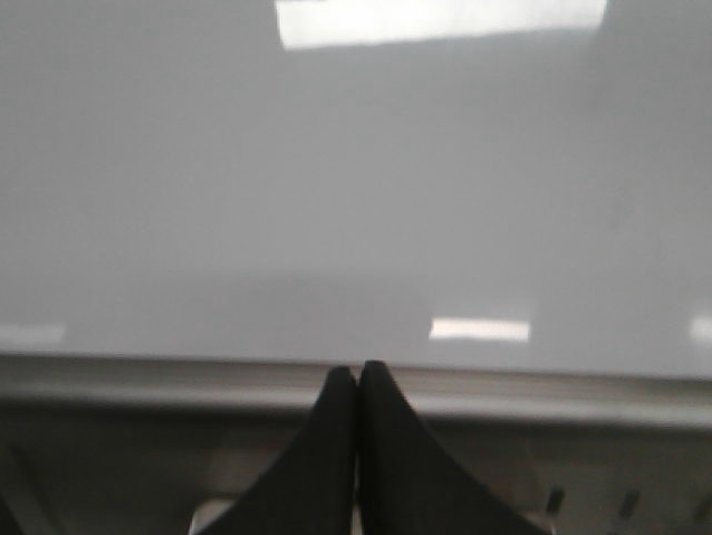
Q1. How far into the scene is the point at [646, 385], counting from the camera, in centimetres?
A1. 20.3cm

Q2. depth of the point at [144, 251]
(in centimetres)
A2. 21.9cm

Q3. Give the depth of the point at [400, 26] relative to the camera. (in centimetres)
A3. 22.1cm

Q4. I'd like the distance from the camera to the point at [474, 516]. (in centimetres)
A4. 6.4cm

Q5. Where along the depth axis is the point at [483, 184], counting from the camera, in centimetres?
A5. 21.3cm

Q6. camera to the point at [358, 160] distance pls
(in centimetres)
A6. 21.7cm

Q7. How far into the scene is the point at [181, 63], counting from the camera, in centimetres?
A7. 22.5cm

